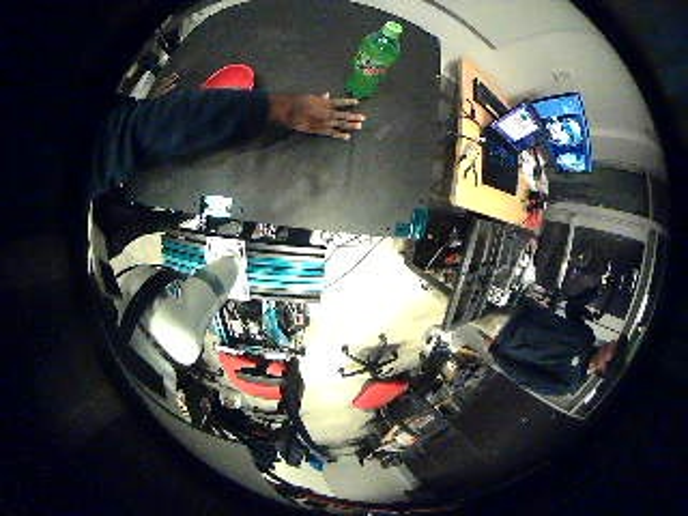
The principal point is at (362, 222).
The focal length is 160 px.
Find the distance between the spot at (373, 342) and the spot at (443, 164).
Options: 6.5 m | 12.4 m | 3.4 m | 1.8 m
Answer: 1.8 m
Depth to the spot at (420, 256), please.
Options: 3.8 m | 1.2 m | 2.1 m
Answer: 1.2 m
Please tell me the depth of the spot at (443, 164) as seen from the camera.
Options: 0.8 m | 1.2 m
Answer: 1.2 m
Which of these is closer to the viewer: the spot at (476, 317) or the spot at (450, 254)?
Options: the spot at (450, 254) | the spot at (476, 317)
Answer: the spot at (476, 317)
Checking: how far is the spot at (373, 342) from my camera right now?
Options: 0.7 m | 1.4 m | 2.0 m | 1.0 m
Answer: 1.4 m
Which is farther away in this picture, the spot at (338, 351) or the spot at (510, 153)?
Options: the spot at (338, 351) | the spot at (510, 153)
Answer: the spot at (338, 351)
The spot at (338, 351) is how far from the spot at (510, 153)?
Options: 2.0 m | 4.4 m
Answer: 2.0 m
